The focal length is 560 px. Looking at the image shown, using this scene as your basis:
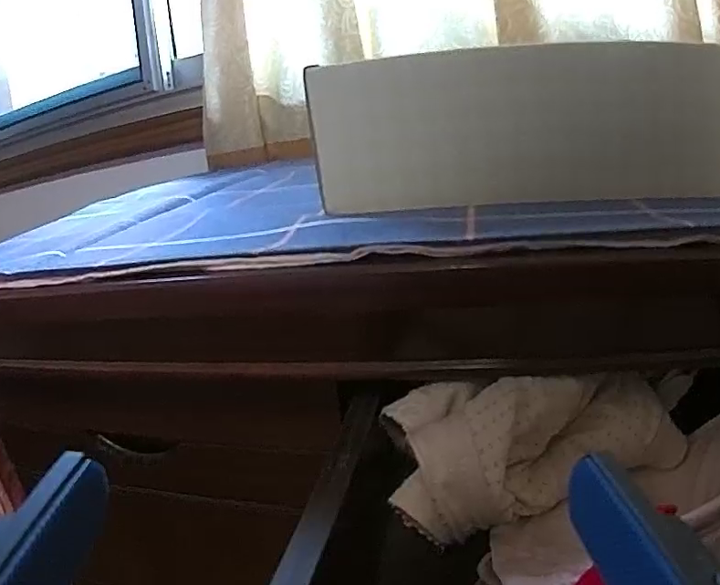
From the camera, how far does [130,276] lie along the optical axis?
0.247 m

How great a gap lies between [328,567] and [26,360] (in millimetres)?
228

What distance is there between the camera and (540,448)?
0.720ft

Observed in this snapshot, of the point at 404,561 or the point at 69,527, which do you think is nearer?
the point at 69,527

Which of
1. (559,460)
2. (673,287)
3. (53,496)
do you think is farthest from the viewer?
(559,460)

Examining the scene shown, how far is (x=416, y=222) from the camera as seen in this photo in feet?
0.874

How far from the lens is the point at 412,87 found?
0.922 ft

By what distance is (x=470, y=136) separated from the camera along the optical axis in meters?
0.285

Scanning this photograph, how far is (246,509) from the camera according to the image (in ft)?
1.096

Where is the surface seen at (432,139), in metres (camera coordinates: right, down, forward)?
(0.039, -0.082, 0.290)

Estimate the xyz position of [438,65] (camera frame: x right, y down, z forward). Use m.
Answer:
(0.042, -0.118, 0.273)

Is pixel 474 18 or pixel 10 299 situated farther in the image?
pixel 474 18

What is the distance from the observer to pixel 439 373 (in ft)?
0.760

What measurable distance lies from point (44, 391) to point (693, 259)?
1.283 feet

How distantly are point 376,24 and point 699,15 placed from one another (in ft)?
1.512

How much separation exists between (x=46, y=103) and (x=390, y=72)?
100.7cm

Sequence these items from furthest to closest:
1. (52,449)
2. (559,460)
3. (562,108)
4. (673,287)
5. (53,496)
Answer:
(52,449) > (562,108) > (559,460) > (673,287) > (53,496)

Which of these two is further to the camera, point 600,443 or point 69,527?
point 600,443

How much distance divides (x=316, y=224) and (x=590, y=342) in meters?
0.150

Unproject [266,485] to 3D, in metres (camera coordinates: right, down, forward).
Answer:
(-0.056, 0.117, 0.321)

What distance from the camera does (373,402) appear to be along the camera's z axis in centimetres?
24.7

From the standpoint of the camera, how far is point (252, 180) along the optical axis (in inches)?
22.95

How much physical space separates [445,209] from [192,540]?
0.287 metres
